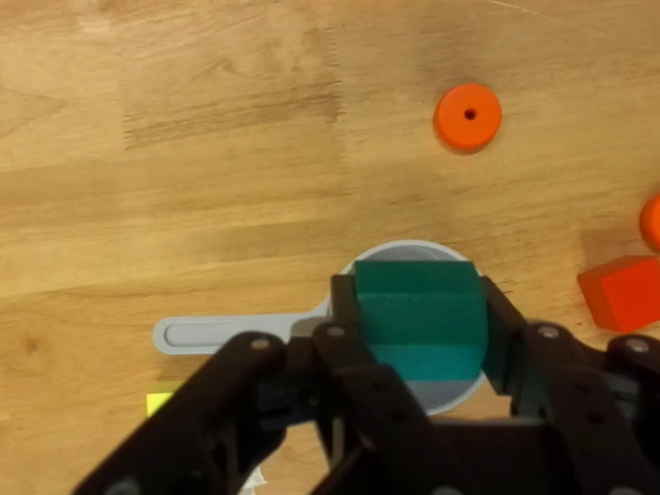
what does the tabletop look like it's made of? it looks like it's made of wood.
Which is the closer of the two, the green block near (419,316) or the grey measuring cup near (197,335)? The green block.
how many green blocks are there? just one
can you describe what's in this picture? a black robot gripper is holding a green block over a grey measuring cup on a wooden table, with some orange and red pieces off to the right.
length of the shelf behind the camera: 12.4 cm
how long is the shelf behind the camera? the shelf is 12.4 cm long.
